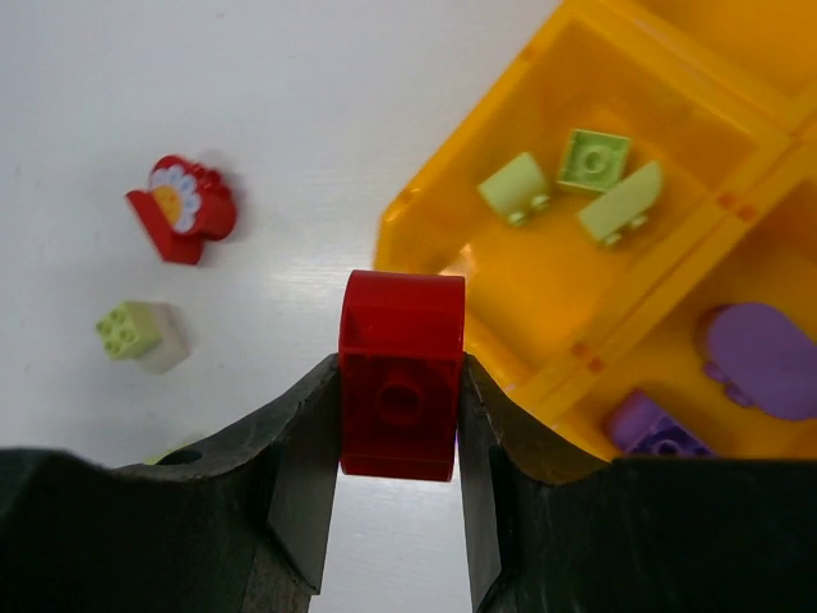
Q1. Horizontally in the photo, is the path from the purple lego at <761, 356> to the orange-yellow compartmented plastic tray at <552, 293> to the right or to the left?
A1. Left

Q2. Which side of the image would the purple lego at <761, 356> move toward on its way to the pale green lego at <594, 160>, the left or the right?
A2. Left

Q3. Is the pale green lego at <594, 160> too wide to fit in a gripper that opens to 2 cm?
A3. Yep

Q4. is the orange-yellow compartmented plastic tray at <552, 293> down or up from the pale green lego at <594, 160> in the frame
A4. Down

Q5. If someone slid the pale green lego at <594, 160> over to the purple lego at <761, 356>, would it travel up or down in the frame?
A5. Down

